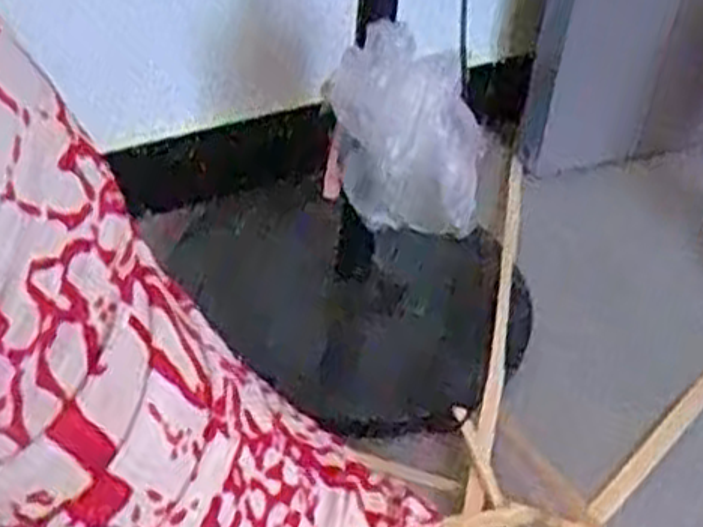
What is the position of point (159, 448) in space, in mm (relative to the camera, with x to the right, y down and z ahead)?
(-44, 43, 263)

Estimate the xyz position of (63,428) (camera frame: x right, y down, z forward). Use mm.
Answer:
(-62, 36, 249)

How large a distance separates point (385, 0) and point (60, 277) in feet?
2.585

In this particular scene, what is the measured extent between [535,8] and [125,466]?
1.280 metres

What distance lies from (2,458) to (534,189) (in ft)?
4.762

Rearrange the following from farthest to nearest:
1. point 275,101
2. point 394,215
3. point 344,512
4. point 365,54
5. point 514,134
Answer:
point 514,134, point 275,101, point 394,215, point 365,54, point 344,512

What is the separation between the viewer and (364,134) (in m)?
1.021

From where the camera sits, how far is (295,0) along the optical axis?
3.657ft

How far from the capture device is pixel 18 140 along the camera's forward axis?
0.234 metres

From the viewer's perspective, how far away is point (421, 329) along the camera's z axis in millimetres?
1196

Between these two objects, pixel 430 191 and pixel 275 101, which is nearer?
pixel 430 191

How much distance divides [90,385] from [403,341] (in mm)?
982

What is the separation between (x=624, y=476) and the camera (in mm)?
1119

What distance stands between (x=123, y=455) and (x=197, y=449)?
1.8cm

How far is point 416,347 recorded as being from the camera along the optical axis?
1212 millimetres

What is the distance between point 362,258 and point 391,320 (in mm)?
83

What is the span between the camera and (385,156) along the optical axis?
3.316 feet

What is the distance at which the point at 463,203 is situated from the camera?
1.046 m

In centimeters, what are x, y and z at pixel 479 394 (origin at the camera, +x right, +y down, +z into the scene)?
(12.8, 13.0, 112.9)

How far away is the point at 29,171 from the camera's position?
0.235 meters

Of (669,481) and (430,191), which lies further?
(669,481)

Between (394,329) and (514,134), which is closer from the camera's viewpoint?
(394,329)

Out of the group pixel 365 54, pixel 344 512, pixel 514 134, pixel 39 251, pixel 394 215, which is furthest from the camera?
pixel 514 134
